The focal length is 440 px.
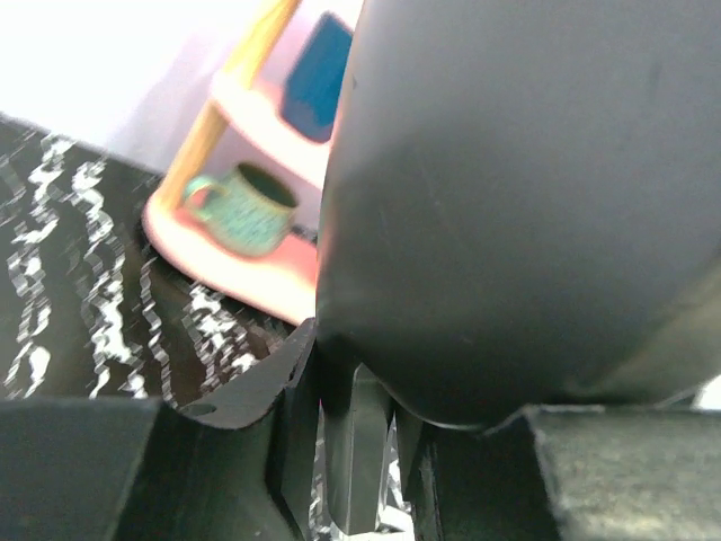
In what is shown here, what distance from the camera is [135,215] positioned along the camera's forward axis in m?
0.511

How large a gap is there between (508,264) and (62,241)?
0.472 m

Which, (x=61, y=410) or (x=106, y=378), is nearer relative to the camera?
(x=61, y=410)

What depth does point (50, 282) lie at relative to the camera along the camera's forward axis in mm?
374

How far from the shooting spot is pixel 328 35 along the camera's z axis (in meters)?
0.409

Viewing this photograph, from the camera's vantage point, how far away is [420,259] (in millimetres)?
65

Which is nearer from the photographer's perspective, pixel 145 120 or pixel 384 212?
pixel 384 212

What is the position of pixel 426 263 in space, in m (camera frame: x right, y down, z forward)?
(0.009, -0.002, 0.064)

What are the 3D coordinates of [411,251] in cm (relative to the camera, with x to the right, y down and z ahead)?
(0.7, -0.3, 6.6)

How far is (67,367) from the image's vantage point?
329 millimetres

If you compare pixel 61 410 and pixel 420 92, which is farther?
pixel 420 92

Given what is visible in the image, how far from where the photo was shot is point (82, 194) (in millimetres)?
480

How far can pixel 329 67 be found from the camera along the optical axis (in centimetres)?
41.7

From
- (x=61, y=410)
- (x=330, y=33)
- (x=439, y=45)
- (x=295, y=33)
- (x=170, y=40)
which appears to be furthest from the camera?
(x=295, y=33)

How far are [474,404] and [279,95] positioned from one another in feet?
1.672

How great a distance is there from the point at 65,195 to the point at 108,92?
0.474 ft

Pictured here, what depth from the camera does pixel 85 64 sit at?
488 millimetres

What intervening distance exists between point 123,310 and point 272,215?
0.181 meters

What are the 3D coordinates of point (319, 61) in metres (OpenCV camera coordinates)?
(-0.041, -0.204, 0.419)

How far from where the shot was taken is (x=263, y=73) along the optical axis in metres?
0.552

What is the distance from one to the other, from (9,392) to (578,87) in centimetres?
37.3

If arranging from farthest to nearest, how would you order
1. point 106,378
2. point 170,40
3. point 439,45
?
point 170,40, point 106,378, point 439,45
